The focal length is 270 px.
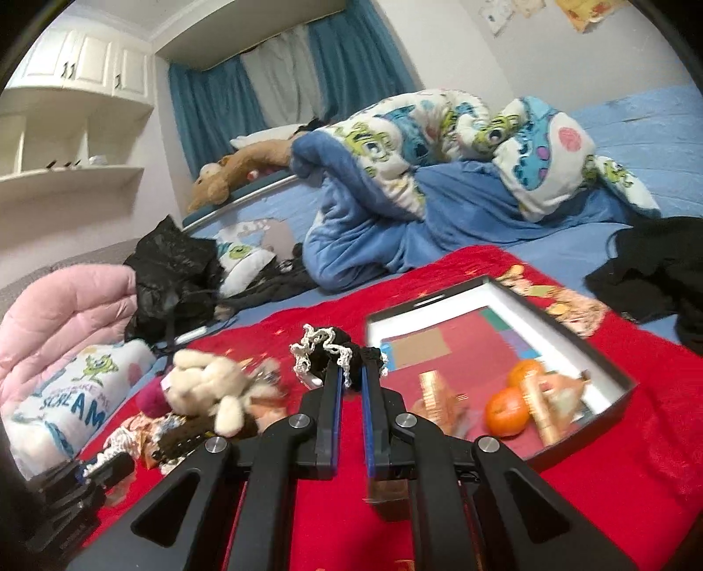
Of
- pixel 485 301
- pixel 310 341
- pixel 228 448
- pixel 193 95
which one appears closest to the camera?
pixel 228 448

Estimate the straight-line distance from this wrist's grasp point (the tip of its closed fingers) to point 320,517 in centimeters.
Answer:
14.4

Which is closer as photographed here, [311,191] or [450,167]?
[450,167]

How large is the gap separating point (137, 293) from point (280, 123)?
4.989 feet

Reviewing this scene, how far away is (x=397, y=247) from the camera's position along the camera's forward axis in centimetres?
78.0

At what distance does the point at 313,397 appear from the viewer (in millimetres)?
97

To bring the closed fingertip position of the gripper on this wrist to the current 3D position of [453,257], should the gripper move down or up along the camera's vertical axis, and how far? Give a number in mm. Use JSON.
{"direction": "up", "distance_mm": 137}

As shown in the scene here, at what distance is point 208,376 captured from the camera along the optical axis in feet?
0.93

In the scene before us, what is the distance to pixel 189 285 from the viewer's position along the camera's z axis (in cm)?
93.9

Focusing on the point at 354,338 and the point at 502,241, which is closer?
the point at 354,338

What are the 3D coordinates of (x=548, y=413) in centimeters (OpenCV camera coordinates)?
(14.8, 8.7, 14.8)

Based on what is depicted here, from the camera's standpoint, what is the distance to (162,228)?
1.15 meters

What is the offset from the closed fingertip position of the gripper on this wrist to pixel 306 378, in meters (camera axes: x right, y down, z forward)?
(-0.023, 0.004, 0.000)

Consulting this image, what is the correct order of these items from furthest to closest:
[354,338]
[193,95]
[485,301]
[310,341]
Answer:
1. [193,95]
2. [354,338]
3. [485,301]
4. [310,341]

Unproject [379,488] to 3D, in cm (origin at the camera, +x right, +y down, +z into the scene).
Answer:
(1.9, 12.6, 14.6)

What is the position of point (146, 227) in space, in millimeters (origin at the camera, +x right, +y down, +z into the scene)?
(-1322, -455, 1347)

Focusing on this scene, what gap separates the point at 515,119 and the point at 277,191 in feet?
3.54

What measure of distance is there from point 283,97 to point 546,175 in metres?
1.83

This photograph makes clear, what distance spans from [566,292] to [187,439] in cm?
53.4

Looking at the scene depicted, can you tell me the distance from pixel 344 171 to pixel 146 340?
0.92 meters

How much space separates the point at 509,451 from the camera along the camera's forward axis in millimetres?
60

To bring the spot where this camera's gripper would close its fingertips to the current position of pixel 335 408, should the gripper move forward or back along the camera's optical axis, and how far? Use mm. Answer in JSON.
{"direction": "back", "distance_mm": 42}

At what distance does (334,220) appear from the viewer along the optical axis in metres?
0.81

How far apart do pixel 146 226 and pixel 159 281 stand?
33.31 inches

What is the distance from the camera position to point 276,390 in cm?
31.6

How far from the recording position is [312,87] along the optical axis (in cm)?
150.9
